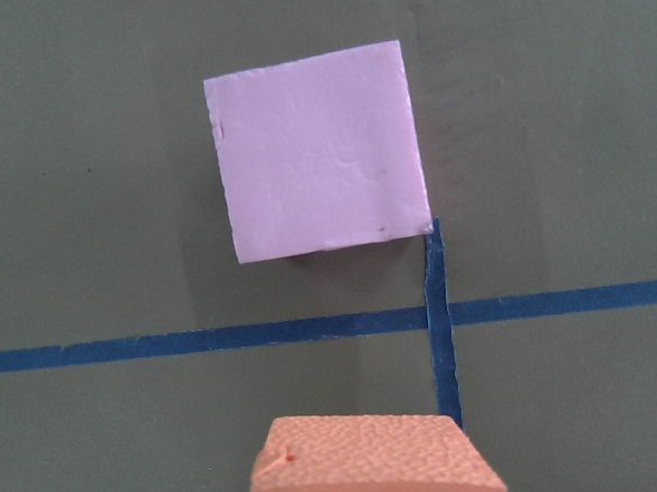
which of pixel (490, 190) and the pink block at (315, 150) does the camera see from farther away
Pixel (490, 190)
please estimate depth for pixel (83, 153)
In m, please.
0.227 m
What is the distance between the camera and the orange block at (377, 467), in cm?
9.9 cm
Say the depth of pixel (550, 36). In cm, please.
20.9 cm
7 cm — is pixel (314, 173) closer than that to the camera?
No
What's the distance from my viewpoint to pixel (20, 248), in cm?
23.1 cm
